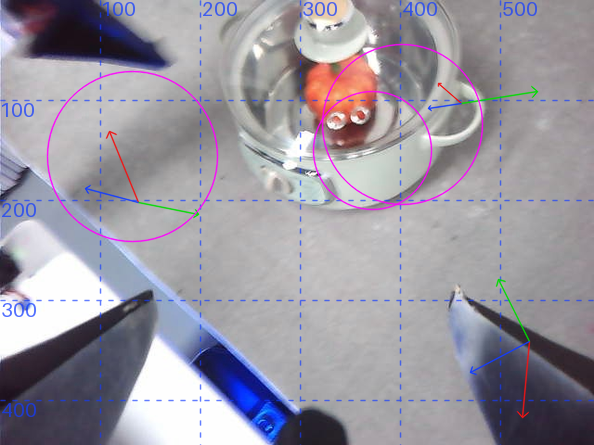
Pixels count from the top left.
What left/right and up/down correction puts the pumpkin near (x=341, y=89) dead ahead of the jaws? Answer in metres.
Right by 0.040 m, up by 0.042 m.

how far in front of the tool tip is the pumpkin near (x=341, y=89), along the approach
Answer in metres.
0.349 m.

